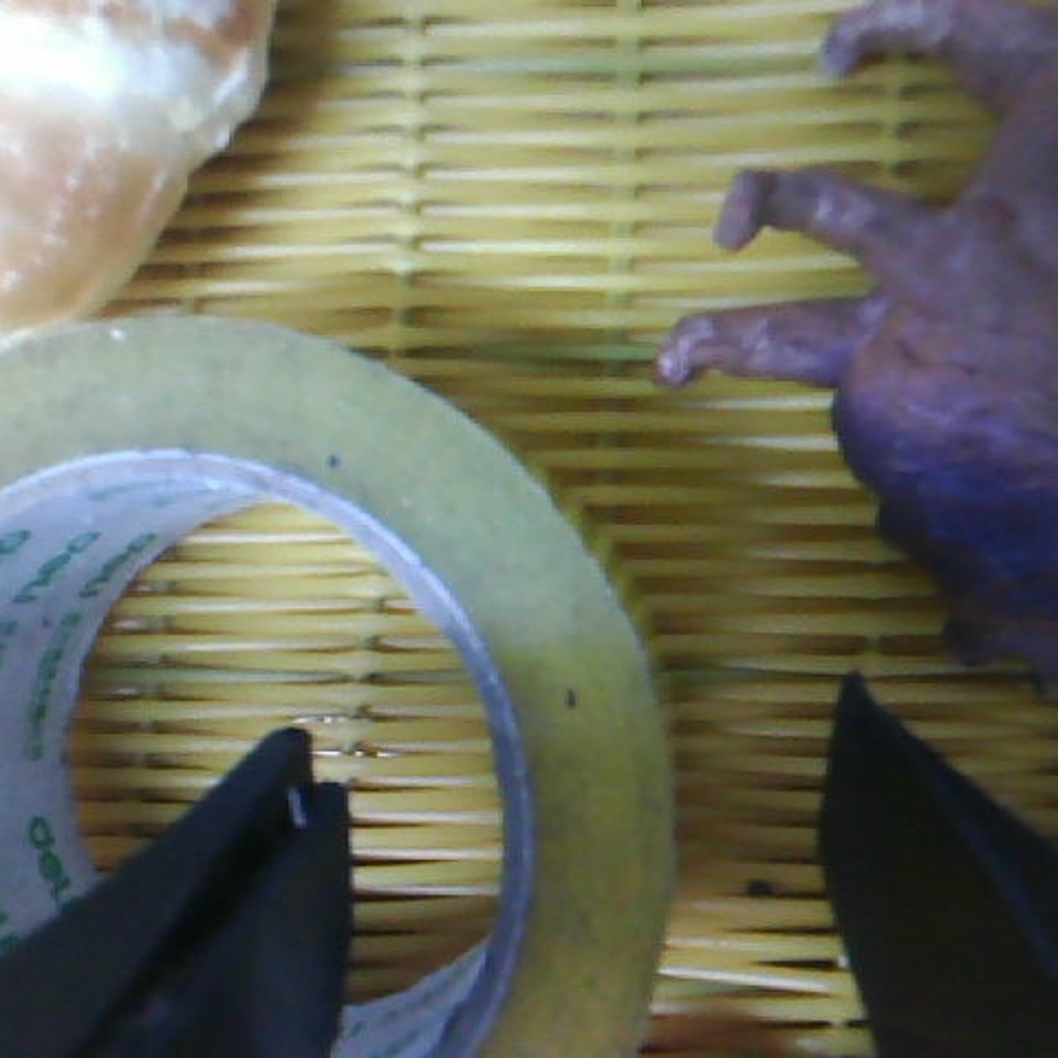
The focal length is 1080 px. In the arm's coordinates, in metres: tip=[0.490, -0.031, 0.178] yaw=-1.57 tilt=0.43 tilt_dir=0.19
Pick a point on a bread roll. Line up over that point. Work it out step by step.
Bread roll: pixel (38, 131)
Going straight down, the gripper lands at: (585, 801)
Gap right in the image ~ -0.064 m
Gap up in the image ~ 0.078 m
Image right, in the arm's axes = (cos(yaw), sin(yaw)) = (cos(-1.57), sin(-1.57)) = (0.001, -1.000)
Image up, in the arm's axes = (-sin(yaw), cos(yaw)) = (1.000, 0.001)
Move = gap right * image right + gap up * image up = -0.064 * (0.001, -1.000) + 0.078 * (1.000, 0.001) = (0.078, 0.064) m
New position = tip + move = (0.490, -0.031) + (0.078, 0.064) = (0.568, 0.033) m
Length of the move = sqrt(0.078**2 + 0.064**2) = 0.101 m
Lined up before the move (within 0.02 m)? 0.101 >= 0.02, so no
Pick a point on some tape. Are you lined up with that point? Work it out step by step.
Tape: pixel (38, 474)
Going straight down, the gripper lands at: (585, 801)
Gap right in the image ~ -0.060 m
Gap up in the image ~ 0.036 m
Image right, in the arm's axes = (cos(yaw), sin(yaw)) = (cos(-1.57), sin(-1.57)) = (0.001, -1.000)
Image up, in the arm's axes = (-sin(yaw), cos(yaw)) = (1.000, 0.001)
Move = gap right * image right + gap up * image up = -0.060 * (0.001, -1.000) + 0.036 * (1.000, 0.001) = (0.036, 0.060) m
New position = tip + move = (0.490, -0.031) + (0.036, 0.060) = (0.526, 0.029) m
Length of the move = sqrt(0.036**2 + 0.060**2) = 0.070 m
Lined up (within 0.02 m)? 0.070 >= 0.02, so no
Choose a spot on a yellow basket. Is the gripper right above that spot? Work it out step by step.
Yellow basket: pixel (468, 192)
Going straight down, the gripper lands at: (585, 801)
Gap right in the image ~ -0.020 m
Gap up in the image ~ 0.082 m
Image right, in the arm's axes = (cos(yaw), sin(yaw)) = (cos(-1.57), sin(-1.57)) = (0.001, -1.000)
Image up, in the arm's axes = (-sin(yaw), cos(yaw)) = (1.000, 0.001)
Move = gap right * image right + gap up * image up = -0.020 * (0.001, -1.000) + 0.082 * (1.000, 0.001) = (0.082, 0.020) m
New position = tip + move = (0.490, -0.031) + (0.082, 0.020) = (0.572, -0.011) m
Length of the move = sqrt(0.082**2 + 0.020**2) = 0.084 m
Lined up (within 0.02 m)? 0.084 >= 0.02, so no
